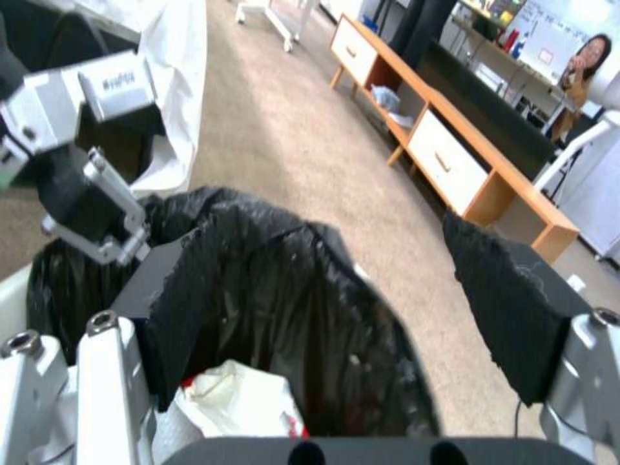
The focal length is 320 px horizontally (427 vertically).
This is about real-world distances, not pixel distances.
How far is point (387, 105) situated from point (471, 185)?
710 mm

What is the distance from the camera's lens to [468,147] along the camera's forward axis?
4.955 ft

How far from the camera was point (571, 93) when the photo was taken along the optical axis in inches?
97.47

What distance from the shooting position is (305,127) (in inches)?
64.22

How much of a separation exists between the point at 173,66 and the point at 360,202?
0.95m

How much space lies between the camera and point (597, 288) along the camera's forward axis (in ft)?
8.28

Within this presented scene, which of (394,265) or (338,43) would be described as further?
(338,43)

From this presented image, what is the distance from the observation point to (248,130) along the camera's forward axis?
1334mm

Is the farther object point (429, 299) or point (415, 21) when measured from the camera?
point (415, 21)

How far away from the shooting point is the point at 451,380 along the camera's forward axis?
3.252 ft

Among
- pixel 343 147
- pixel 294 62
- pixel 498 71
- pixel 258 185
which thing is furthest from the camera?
pixel 498 71

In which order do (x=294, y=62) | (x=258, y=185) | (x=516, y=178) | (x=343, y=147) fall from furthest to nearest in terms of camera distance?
1. (x=294, y=62)
2. (x=343, y=147)
3. (x=516, y=178)
4. (x=258, y=185)

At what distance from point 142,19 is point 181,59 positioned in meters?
0.09

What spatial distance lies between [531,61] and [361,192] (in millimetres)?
1877

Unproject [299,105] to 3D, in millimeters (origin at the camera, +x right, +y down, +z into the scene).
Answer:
(-68, -550, 1781)

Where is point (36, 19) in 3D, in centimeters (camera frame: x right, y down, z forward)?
(-47.2, -27.7, 53.5)

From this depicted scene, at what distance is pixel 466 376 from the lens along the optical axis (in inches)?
40.74

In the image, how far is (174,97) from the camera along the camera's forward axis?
0.65m

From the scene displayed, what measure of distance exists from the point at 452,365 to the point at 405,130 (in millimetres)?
1159

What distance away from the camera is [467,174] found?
1469 mm

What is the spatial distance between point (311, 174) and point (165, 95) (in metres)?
0.80

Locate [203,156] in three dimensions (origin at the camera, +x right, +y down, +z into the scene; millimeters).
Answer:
(-367, -200, 1068)
